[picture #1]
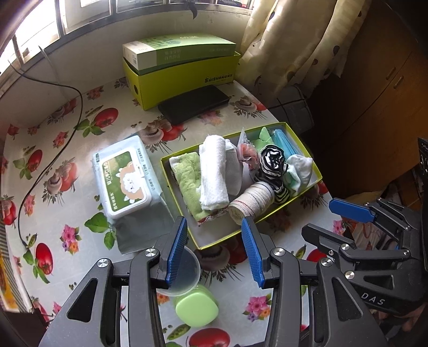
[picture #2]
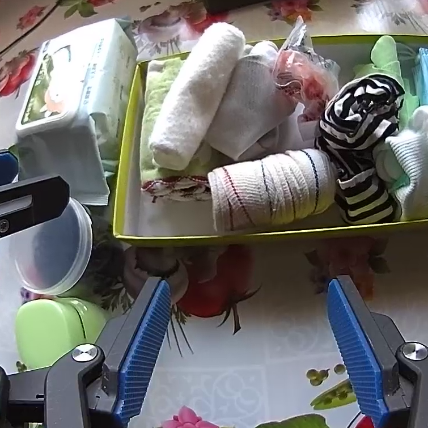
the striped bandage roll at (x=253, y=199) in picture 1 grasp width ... 4.5 cm
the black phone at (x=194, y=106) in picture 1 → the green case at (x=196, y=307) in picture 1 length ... 37.4 cm
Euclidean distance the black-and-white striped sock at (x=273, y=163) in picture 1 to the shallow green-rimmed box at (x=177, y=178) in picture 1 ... 15.4 cm
